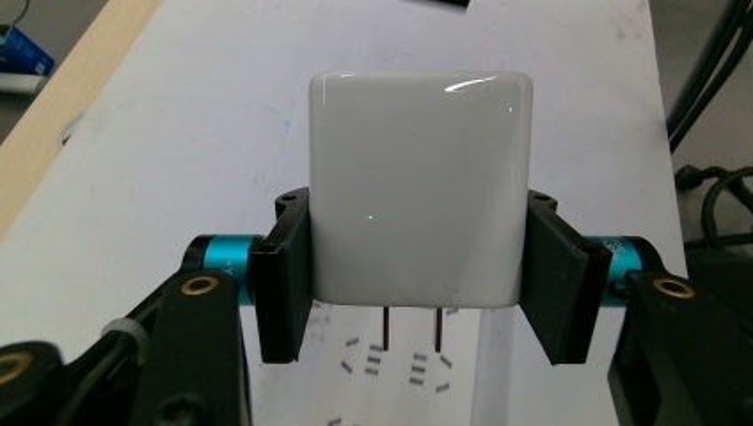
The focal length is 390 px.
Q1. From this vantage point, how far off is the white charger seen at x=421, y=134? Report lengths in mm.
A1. 78

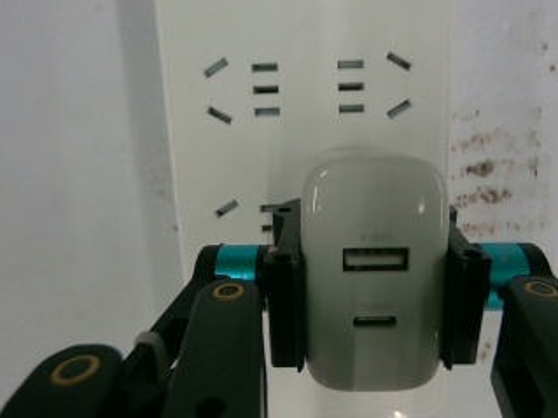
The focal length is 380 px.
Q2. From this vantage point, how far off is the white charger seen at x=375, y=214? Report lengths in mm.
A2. 81

